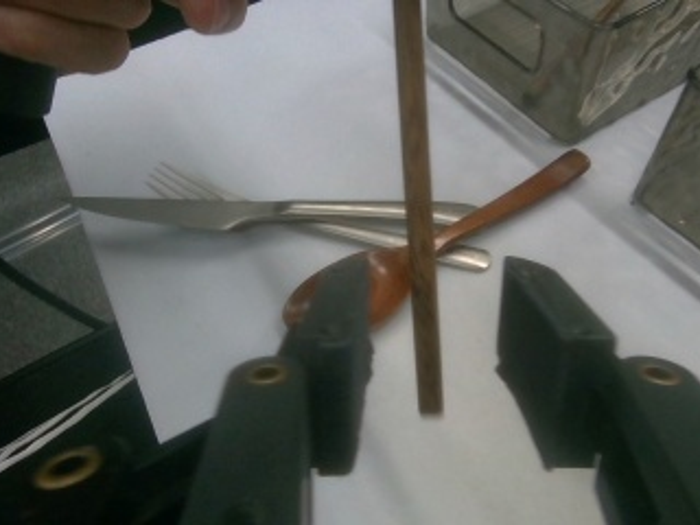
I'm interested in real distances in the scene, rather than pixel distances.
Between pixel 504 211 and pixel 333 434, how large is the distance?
0.633 feet

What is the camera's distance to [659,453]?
0.166 ft

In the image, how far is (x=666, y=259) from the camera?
222mm

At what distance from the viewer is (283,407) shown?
0.064 m

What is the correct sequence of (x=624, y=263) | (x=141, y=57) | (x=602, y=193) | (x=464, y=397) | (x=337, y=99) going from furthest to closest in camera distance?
(x=141, y=57) → (x=337, y=99) → (x=602, y=193) → (x=624, y=263) → (x=464, y=397)

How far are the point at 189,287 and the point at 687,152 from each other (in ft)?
0.819

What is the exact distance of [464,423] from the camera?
0.197m

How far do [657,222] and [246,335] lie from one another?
21.8 cm

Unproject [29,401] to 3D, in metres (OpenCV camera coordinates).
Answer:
(-0.232, 0.101, 0.366)

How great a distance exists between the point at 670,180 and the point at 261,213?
0.681 feet

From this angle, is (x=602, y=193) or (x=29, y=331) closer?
(x=602, y=193)

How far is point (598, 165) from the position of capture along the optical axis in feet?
0.855

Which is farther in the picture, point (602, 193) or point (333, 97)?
point (333, 97)

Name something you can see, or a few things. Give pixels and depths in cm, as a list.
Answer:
- knife (248, 211): 26.5 cm
- spoon (512, 200): 24.4 cm
- fork (366, 232): 25.6 cm

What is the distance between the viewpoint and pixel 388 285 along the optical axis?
0.724 feet

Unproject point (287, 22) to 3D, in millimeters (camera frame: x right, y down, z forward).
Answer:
(-49, -191, 384)

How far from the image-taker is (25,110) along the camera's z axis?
0.568ft

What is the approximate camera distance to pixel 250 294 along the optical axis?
250 mm
